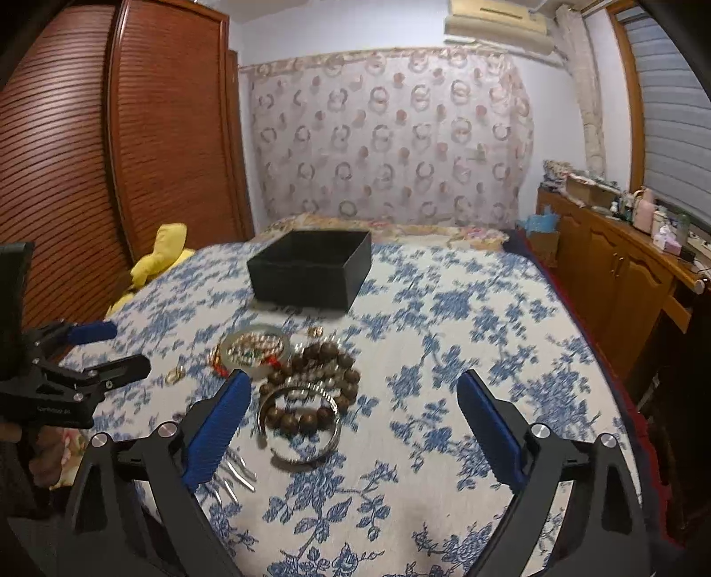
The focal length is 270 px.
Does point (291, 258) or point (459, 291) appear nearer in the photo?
point (459, 291)

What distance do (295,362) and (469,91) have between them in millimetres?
2263

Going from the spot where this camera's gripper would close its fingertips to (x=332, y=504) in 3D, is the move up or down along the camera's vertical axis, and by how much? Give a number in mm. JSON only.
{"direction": "down", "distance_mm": 89}

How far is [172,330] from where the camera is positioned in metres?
0.295

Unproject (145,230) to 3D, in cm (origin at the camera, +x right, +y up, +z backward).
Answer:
(-78.8, 26.0, -78.6)

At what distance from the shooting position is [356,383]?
0.697ft

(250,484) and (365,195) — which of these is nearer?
(250,484)

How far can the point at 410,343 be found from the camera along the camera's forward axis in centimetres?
25.9

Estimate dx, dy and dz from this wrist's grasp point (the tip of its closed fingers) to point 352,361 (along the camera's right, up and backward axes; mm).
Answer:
(-2, -14, -87)

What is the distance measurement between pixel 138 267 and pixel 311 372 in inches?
25.84

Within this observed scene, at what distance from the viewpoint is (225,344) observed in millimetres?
250

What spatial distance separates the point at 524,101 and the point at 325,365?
2.389 meters

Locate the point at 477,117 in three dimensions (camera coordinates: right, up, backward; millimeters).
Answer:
(936, 1382, -1586)

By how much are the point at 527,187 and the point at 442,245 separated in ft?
4.306

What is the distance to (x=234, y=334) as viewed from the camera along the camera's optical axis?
0.265 meters

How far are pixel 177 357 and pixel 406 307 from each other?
269mm

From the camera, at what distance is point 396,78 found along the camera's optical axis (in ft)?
5.150

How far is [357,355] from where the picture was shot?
0.820 feet

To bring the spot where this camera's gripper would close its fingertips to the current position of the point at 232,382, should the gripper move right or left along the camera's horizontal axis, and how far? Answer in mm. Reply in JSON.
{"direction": "left", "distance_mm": 49}

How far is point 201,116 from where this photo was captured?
933 mm

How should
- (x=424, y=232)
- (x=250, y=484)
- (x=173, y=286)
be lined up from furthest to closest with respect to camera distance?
(x=424, y=232), (x=173, y=286), (x=250, y=484)

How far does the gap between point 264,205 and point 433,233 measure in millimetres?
1672

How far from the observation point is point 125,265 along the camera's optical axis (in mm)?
742

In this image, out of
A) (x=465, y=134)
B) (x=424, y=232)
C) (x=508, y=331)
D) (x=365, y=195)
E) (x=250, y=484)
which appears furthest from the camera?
(x=365, y=195)

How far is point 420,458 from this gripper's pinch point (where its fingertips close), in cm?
8.6

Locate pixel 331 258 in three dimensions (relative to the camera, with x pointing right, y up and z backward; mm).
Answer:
(-35, 62, -412)

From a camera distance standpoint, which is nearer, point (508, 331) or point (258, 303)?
point (508, 331)
